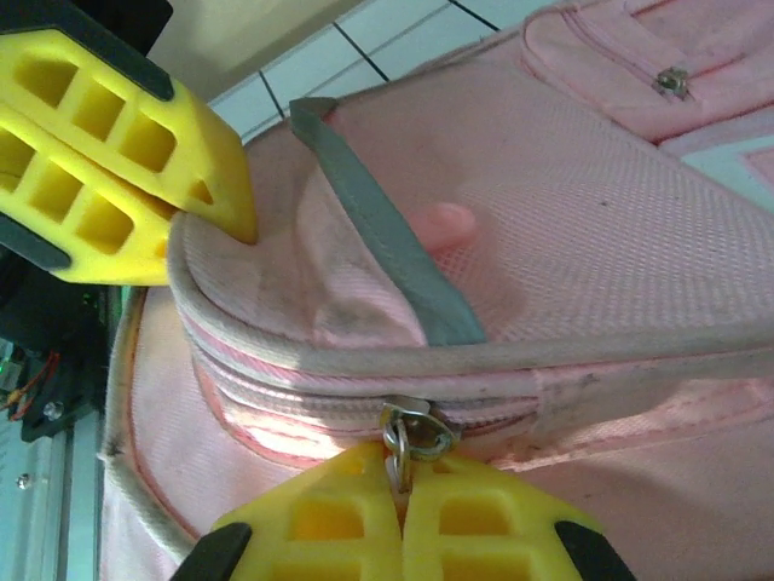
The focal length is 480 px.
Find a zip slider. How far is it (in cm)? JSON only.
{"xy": [415, 432], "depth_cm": 8.5}
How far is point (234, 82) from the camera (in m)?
0.60
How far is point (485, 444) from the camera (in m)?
0.09
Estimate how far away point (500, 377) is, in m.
0.08
